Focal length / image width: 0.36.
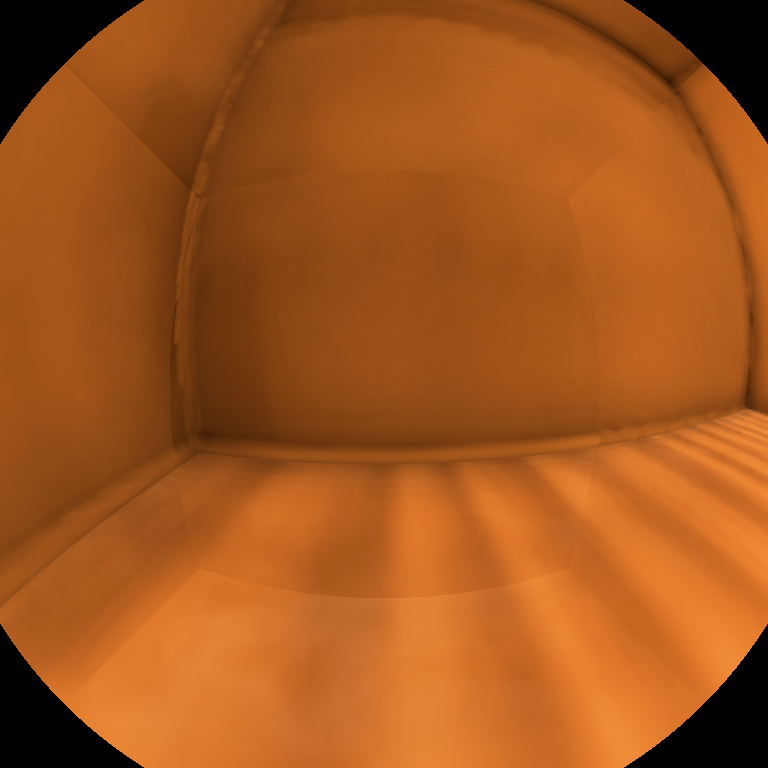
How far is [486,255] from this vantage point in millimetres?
103

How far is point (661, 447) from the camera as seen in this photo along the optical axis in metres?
0.093

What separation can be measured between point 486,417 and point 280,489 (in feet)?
0.295

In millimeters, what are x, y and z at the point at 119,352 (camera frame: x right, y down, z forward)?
(-99, -12, 67)

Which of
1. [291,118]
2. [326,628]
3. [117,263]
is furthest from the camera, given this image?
[291,118]

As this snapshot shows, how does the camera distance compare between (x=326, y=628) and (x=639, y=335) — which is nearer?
(x=326, y=628)

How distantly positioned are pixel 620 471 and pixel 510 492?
2.27 inches

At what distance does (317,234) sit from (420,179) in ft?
0.173

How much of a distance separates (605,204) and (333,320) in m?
0.168

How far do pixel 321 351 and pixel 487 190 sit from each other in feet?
0.351

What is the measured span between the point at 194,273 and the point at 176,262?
12mm

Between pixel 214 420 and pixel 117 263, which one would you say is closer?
pixel 117 263

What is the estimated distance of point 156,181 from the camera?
0.065 meters

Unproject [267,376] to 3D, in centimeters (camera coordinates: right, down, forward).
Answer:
(-5.1, -0.3, 11.2)

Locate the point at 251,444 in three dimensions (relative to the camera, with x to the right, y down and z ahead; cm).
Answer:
(-6.3, 2.9, 11.6)

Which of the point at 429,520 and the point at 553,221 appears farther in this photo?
the point at 553,221

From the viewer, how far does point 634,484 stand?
7.0 centimetres

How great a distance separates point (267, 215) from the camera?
10.0cm

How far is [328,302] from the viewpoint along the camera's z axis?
107 millimetres

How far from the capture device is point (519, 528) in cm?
6.3

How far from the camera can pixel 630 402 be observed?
0.114m

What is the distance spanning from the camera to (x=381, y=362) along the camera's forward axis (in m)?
0.111

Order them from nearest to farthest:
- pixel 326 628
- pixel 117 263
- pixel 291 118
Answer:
pixel 326 628 < pixel 117 263 < pixel 291 118
